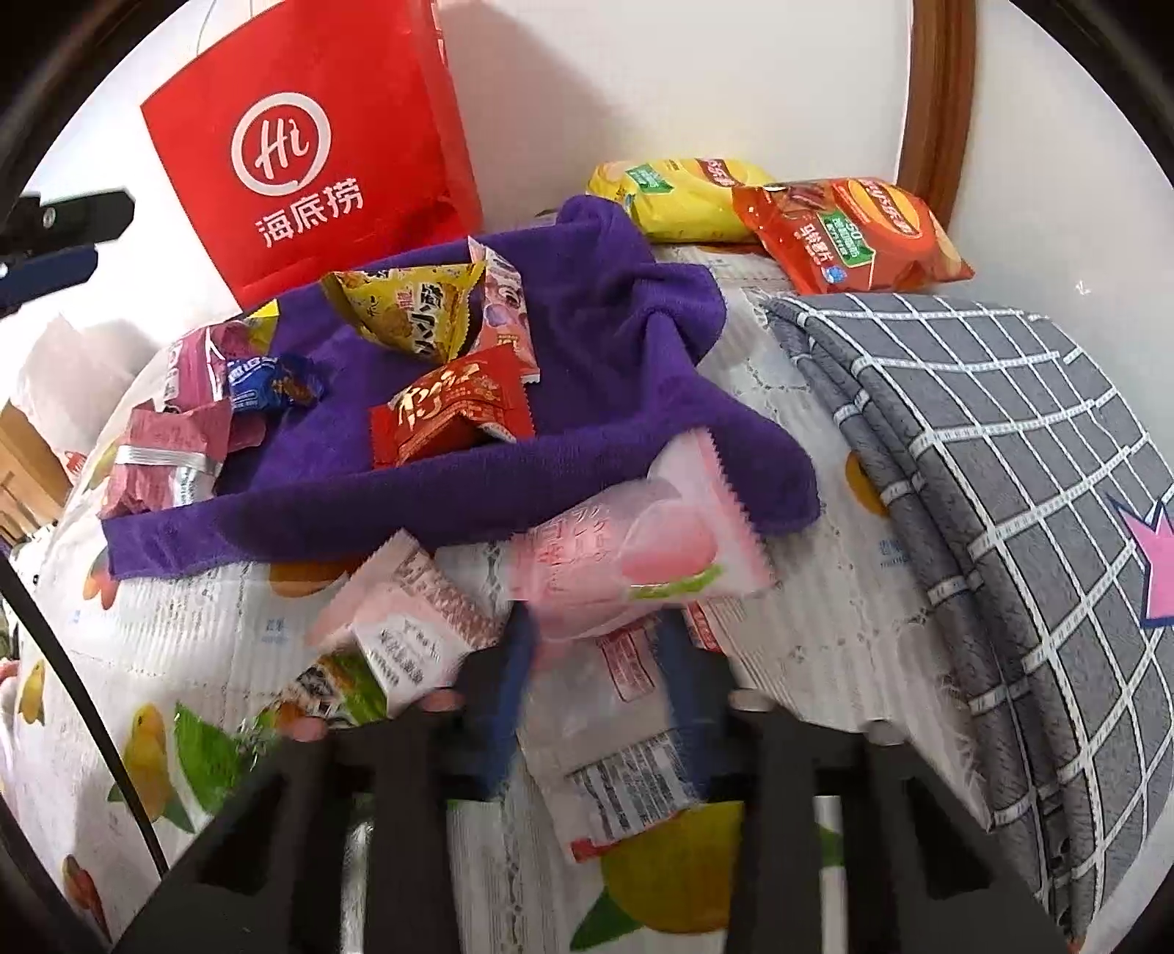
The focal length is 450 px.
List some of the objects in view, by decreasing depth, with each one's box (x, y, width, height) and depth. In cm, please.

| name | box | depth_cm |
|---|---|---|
| yellow snack package | [587, 159, 187, 84] | 26.9 |
| red snack package | [733, 178, 241, 116] | 22.2 |
| yellow snack package | [238, 299, 42, 55] | 21.7 |
| yellow snack package | [321, 262, 163, 103] | 20.2 |
| purple towel | [104, 197, 715, 381] | 19.4 |
| blue snack package | [227, 354, 97, 59] | 18.7 |
| red snack package | [371, 344, 163, 123] | 16.9 |
| clear plastic snack wrapper | [518, 616, 179, 246] | 11.2 |

